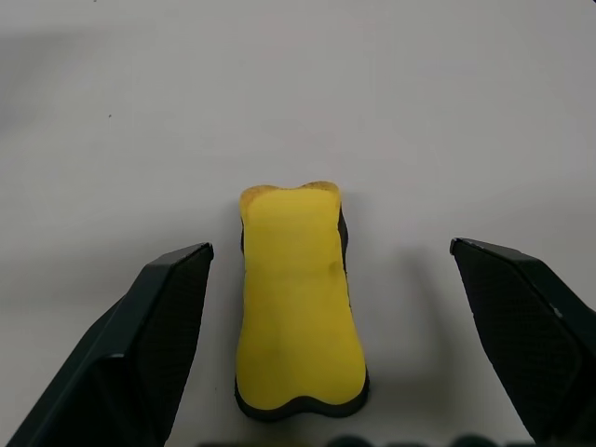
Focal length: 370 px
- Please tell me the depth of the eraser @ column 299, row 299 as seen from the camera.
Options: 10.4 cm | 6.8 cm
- 10.4 cm
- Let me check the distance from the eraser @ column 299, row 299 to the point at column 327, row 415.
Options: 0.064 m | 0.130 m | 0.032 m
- 0.032 m
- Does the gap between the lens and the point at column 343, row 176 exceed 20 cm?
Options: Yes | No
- No
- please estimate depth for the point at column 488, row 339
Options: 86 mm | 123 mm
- 86 mm
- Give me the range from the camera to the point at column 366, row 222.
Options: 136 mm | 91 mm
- 136 mm
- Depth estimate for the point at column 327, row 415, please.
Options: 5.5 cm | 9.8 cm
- 9.8 cm
